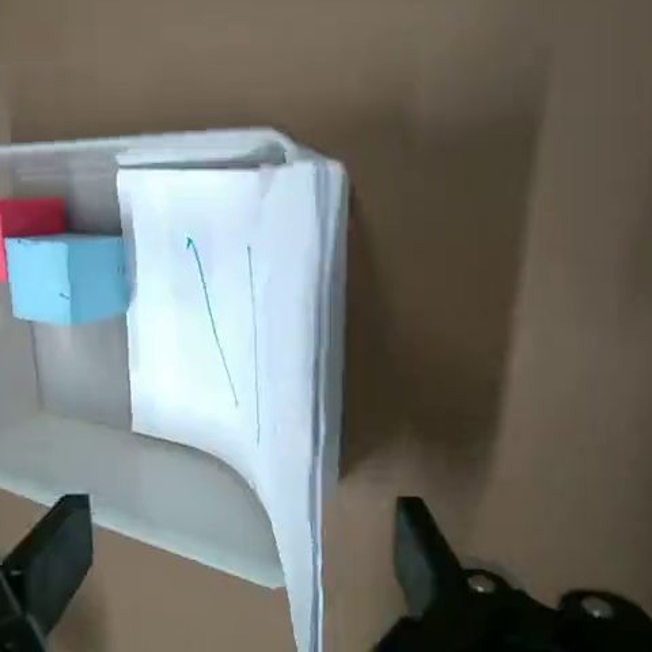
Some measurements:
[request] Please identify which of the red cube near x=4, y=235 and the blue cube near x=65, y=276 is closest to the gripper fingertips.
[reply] the blue cube
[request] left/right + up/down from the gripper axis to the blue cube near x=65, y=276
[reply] 14.0 cm left and 6.3 cm up
